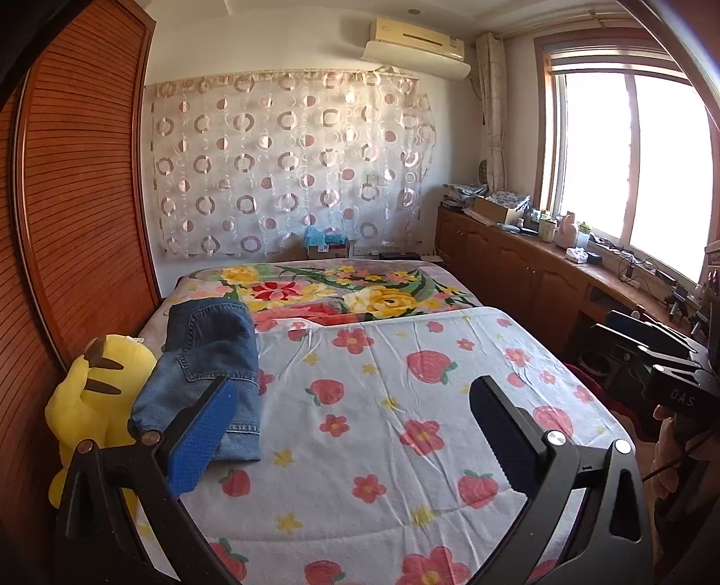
Ranking the folded blue denim pants at (212, 360) and the spot at (137, 226) by depth, the farther comes out as the spot at (137, 226).
Ranking the strawberry-print sheet at (405, 405) and the floral blanket at (338, 292) by depth, the farther comes out as the floral blanket.
Ranking the patterned curtain at (288, 166) and the spot at (455, 173) by depth, the farther comes out as the spot at (455, 173).
Ranking the spot at (232, 479) and the spot at (370, 227) by depth, the farther comes out as the spot at (370, 227).
Ranking the spot at (398, 458) and the spot at (377, 185) by depth, the farther comes out as the spot at (377, 185).
